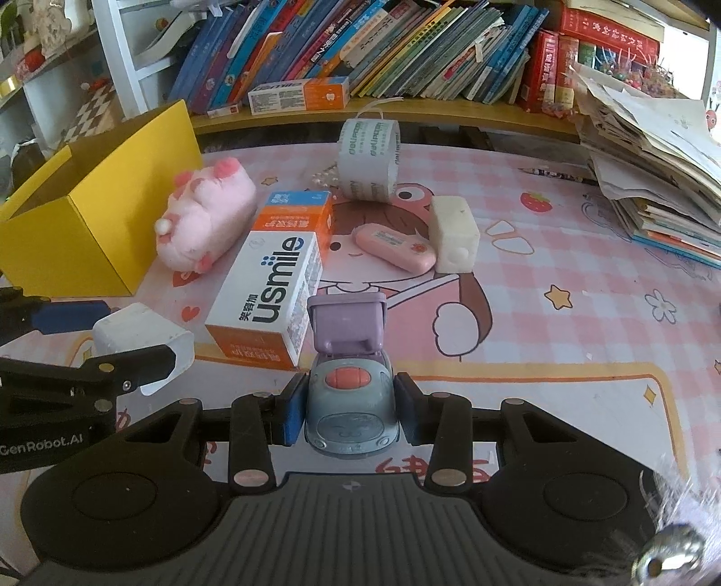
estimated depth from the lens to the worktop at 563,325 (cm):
21.8
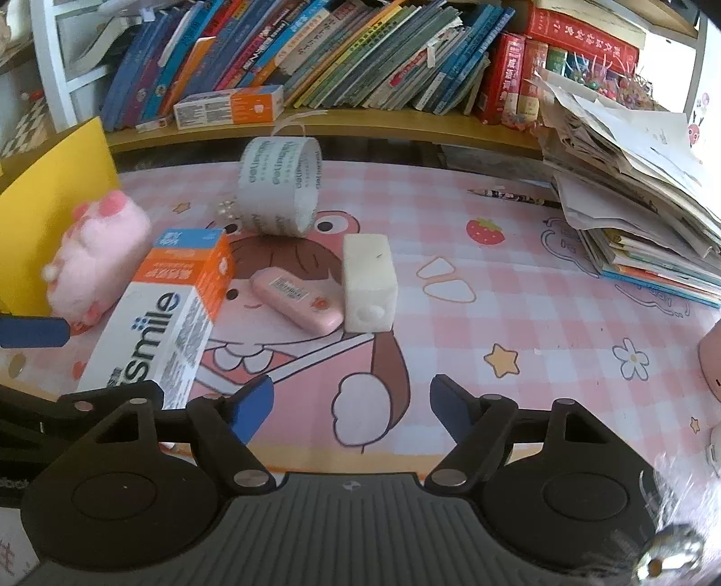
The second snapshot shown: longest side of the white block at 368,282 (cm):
6.4
